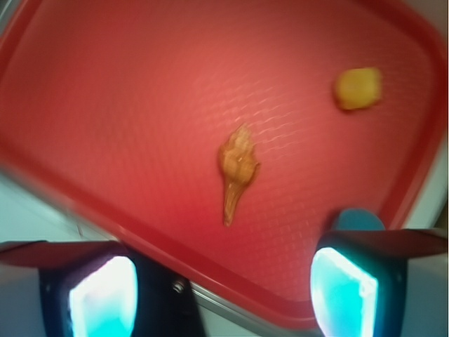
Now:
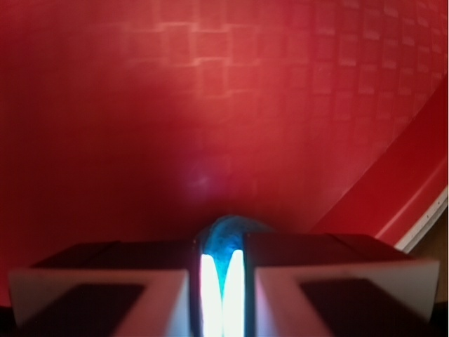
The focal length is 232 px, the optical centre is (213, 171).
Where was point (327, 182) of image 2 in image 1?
[377, 191]
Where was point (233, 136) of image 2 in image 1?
[338, 183]
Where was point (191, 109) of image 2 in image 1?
[323, 178]
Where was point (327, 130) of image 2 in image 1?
[370, 173]
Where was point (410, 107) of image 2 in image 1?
[402, 155]
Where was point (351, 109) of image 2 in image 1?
[377, 164]
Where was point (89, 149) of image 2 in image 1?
[295, 196]
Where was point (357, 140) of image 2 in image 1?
[384, 174]
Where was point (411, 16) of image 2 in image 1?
[391, 123]
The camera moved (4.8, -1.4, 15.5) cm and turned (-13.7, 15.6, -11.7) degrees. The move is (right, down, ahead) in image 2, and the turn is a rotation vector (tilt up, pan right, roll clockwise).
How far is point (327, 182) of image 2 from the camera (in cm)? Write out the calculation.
Match in image 1: (377, 191)
Lens distortion: too large to triangulate
Estimated depth ≈ 7.9 cm
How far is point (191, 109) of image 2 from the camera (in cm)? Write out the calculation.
Match in image 1: (323, 178)
Lens distortion: small
With the camera's turn undone = (323, 178) rotated by (13.7, -15.6, 11.7) degrees = (256, 138)
Disparity in x = 256 - 191 = 65 px
Pixels from centre = 256 - 213 = 43 px
Depth = (focal length · move right - pixels from centre · move ahead) / disparity = (232 · 4.8 - 43 · 15.5) / 65 = (1113.6 - 666.5) / 65 = 447.1 / 65 = 6.9 cm
